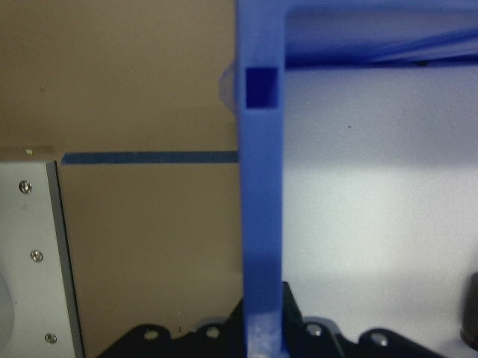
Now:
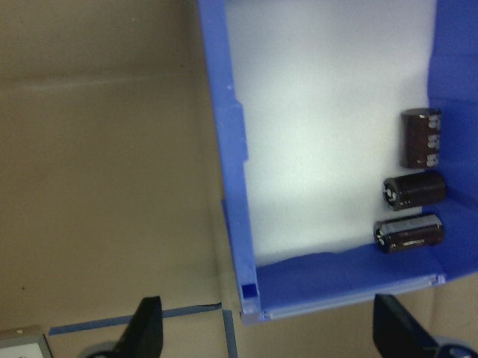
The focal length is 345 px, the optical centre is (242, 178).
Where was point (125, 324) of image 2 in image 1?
[153, 165]
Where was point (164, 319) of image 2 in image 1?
[201, 167]
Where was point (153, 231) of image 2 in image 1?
[204, 31]
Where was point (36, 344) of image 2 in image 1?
[44, 169]
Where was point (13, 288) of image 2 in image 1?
[31, 89]
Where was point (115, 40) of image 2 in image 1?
out of view
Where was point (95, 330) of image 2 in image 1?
[116, 167]
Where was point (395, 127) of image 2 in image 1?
out of view
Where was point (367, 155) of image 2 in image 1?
out of view
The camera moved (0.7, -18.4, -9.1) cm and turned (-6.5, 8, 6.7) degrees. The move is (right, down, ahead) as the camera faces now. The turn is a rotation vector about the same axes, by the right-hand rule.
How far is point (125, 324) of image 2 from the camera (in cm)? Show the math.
Match in image 1: (153, 165)
Lens distortion: small
Corrected for the turn = (153, 165) rotated by (6.5, -8, -6.7) degrees = (95, 138)
Shift in y = 138 - 324 = -186 px
Pixels from centre = 138 - 178 = -40 px
Depth = (focal length × move down - pixels from centre × move ahead) / shift = (345 × (-18.4) - (-40) × (-9.1)) / (-186) = (-6348 - 364) / (-186) = -6712 / (-186) = 36.1 cm
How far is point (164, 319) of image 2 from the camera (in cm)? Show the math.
Match in image 1: (201, 167)
Lens distortion: small
Corrected for the turn = (201, 167) rotated by (6.5, -8, -6.7) degrees = (147, 135)
Shift in y = 135 - 319 = -184 px
Pixels from centre = 135 - 178 = -43 px
Depth = (focal length × move down - pixels from centre × move ahead) / shift = (345 × (-18.4) - (-43) × (-9.1)) / (-184) = (-6348 - 391.3) / (-184) = -6739.3 / (-184) = 36.6 cm
